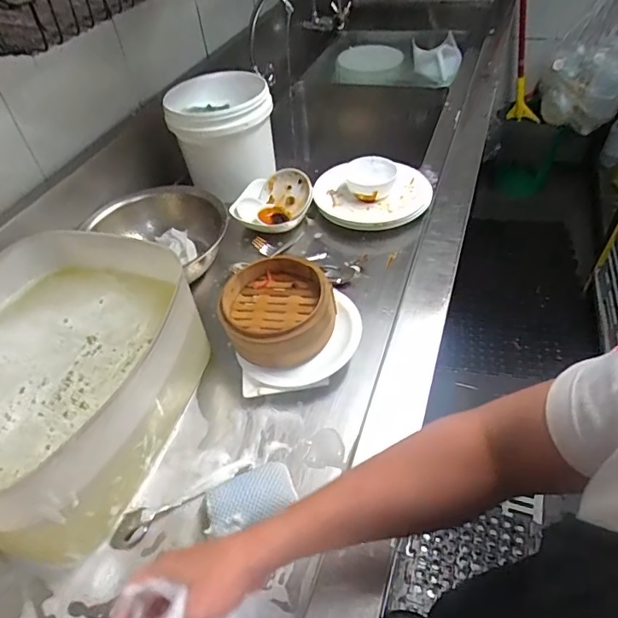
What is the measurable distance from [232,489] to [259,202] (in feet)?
1.929

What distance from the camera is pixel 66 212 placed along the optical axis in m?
0.965

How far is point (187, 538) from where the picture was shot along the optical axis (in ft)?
1.832

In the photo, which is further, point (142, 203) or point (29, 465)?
point (142, 203)

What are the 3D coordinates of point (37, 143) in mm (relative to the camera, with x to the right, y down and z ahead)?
(-466, -284, 819)

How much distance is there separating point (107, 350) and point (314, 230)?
481 mm

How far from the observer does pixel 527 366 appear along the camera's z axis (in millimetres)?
1728

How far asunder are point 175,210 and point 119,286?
0.273 m

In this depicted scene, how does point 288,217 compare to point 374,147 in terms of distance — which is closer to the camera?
point 288,217

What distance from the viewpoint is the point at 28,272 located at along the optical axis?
2.297 ft

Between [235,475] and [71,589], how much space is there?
0.213m

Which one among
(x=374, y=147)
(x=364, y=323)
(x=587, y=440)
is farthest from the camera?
(x=374, y=147)

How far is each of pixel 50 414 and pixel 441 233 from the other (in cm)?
67.9

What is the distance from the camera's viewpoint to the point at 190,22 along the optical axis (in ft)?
3.545

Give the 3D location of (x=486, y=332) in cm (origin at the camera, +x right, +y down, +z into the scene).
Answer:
(68.4, 9.1, 184.3)

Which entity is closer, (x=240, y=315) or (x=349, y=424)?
(x=349, y=424)

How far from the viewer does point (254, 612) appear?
19.63 inches

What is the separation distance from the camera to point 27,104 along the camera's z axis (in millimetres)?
781

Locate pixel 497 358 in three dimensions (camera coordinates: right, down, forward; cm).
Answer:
(68.0, 18.0, 172.2)

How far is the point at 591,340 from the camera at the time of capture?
1.833 meters

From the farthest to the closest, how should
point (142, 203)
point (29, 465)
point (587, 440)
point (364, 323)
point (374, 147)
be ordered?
point (374, 147) → point (142, 203) → point (364, 323) → point (29, 465) → point (587, 440)

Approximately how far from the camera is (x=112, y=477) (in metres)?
0.525

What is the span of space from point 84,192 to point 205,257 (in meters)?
0.333
